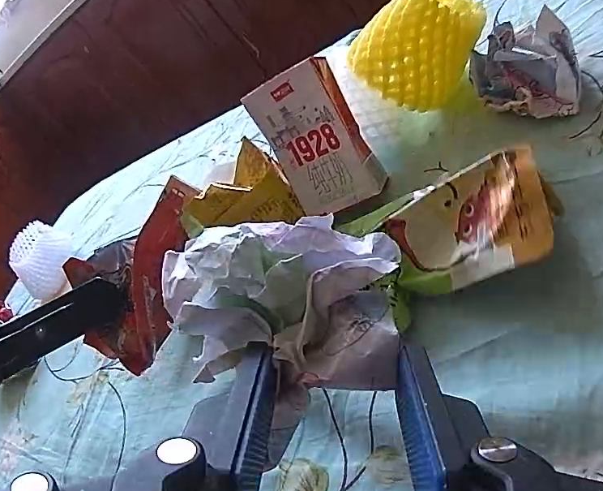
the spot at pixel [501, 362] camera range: 17 cm
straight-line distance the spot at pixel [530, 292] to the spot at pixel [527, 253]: 3 cm
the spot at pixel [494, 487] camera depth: 7 cm
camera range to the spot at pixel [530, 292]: 18 cm
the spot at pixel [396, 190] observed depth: 28 cm
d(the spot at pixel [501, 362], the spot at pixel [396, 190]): 13 cm
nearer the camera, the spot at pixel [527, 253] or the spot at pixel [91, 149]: the spot at pixel [527, 253]
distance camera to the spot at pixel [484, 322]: 19 cm
